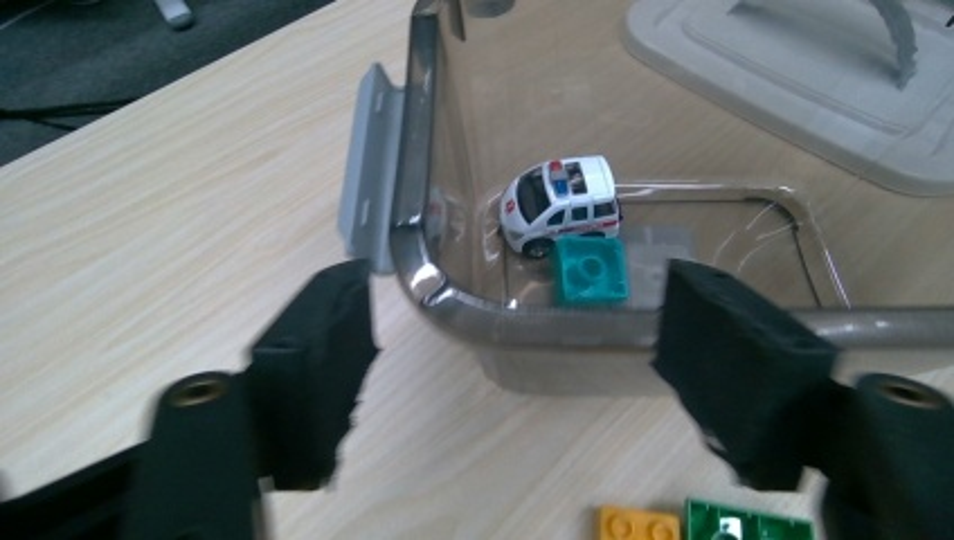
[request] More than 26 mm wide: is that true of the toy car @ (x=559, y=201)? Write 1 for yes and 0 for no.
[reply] 1
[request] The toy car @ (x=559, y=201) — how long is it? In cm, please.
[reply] 6.3 cm
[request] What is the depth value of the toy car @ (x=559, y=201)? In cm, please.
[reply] 24.6 cm
